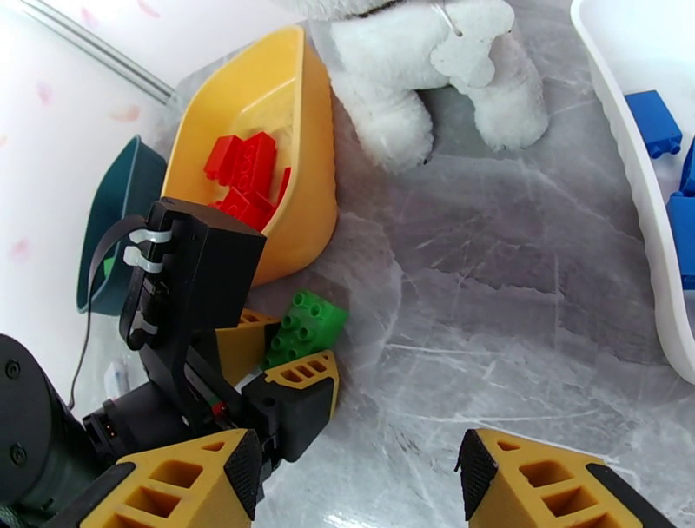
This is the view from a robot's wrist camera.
Question: Work out how far the yellow tub at column 296, row 129 is from the white tub at column 625, row 129. Report lengths in centimeters. A rough figure will do. Leave out the unit.
Answer: 18

Question: Find the distance between the white tub at column 625, row 129 and the camera. Report lengths in centimeters. A rough figure will do. Leave out the unit.
Answer: 12

Question: What distance is point column 69, row 162 from the camera at, in centimeters? A rough figure will do. Leave out the unit.
Answer: 49

Question: please estimate depth for the yellow tub at column 296, row 129
Report lengths in centimeters. A rough figure will do. Leave out the unit.
Answer: 21

Question: In this picture, how far from the camera is point column 542, row 447, in centimeters? A rough figure will do. Leave out the unit.
Answer: 7

Question: need distance point column 619, row 335 to point column 471, row 513
Report lengths in centimeters. A rough figure will do. Leave out the unit.
Answer: 13

Question: Which is the closer of the two, point column 471, row 513 or point column 619, row 335?
Answer: point column 471, row 513

Question: Is the camera more than 40 centimeters away from point column 79, row 358? True or false?
Answer: True

